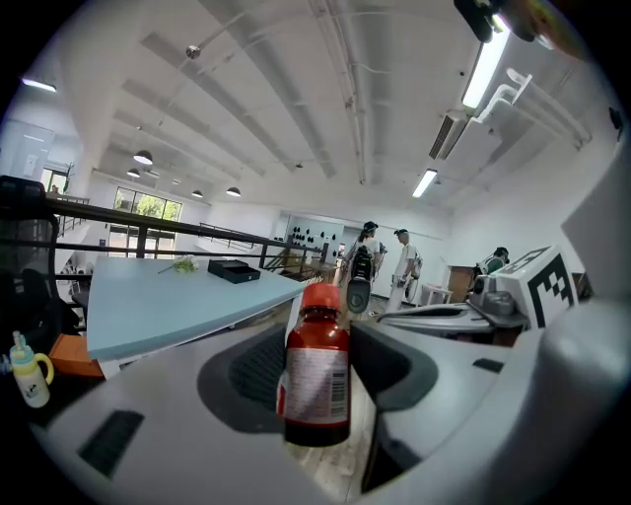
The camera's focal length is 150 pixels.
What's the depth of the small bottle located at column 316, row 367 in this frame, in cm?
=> around 7.6 cm
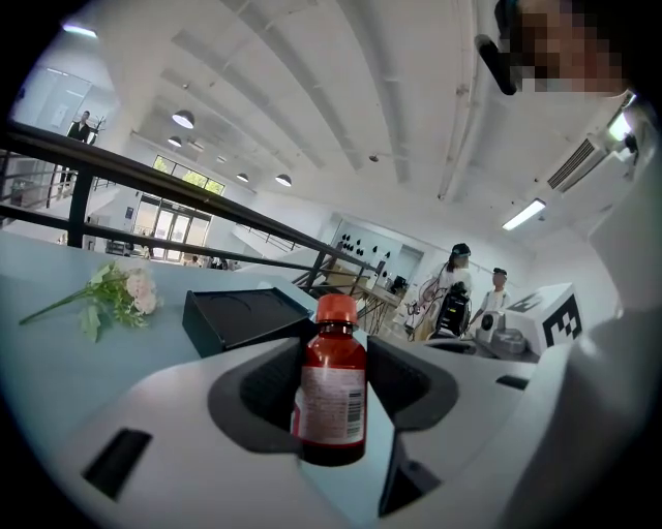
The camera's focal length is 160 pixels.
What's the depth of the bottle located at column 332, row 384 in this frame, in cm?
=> around 7.5 cm
